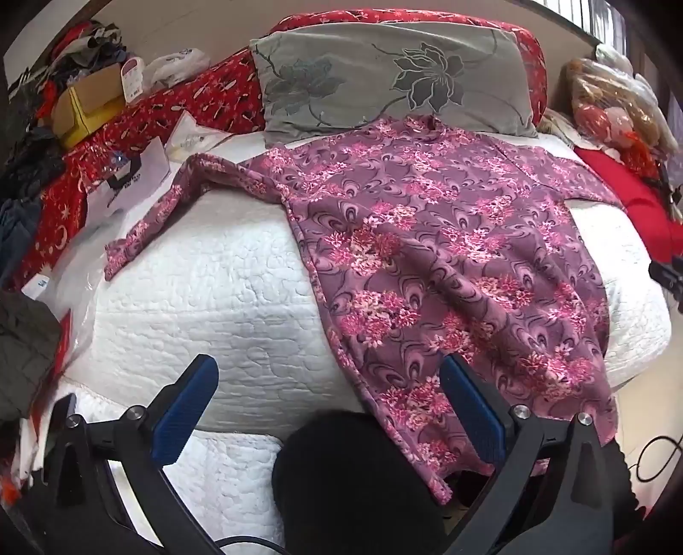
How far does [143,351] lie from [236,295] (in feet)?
0.48

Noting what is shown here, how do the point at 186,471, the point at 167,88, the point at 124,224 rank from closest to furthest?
the point at 186,471 < the point at 124,224 < the point at 167,88

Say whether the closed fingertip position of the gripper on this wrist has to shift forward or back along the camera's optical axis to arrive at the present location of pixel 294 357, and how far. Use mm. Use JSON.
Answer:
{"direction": "forward", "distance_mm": 104}

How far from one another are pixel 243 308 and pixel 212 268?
2.78 inches

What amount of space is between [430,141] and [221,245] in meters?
0.37

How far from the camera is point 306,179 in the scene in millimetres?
346

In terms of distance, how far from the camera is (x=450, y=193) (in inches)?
12.02

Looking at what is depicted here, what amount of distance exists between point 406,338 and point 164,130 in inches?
31.01

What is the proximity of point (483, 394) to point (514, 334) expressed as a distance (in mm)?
153

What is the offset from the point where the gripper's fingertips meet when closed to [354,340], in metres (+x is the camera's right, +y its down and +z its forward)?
(0.022, 0.018, 0.097)

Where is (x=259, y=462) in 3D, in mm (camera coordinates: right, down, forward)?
(-69, 179, 206)

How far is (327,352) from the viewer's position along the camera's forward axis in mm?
233

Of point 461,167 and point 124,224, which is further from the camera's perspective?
point 124,224

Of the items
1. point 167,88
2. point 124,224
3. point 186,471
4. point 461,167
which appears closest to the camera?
point 186,471

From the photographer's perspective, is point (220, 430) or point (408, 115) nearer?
point (220, 430)

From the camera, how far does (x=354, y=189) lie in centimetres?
31.9

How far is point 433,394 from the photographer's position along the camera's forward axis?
0.656 ft

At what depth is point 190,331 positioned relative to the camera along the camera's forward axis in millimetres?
251

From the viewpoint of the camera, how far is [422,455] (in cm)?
18.1

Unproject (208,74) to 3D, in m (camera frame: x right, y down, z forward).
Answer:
(-0.324, -0.549, 0.483)

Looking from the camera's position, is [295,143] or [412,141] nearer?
[412,141]

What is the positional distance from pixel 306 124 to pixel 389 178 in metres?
0.23

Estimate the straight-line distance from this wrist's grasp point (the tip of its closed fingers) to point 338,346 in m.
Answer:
0.10

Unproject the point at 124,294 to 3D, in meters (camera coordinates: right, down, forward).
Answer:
(-0.282, 0.019, 0.280)

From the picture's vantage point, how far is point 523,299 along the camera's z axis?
0.673 feet

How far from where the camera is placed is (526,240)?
227 mm

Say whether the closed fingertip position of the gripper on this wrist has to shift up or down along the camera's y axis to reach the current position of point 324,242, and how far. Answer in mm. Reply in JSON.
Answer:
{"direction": "up", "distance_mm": 75}
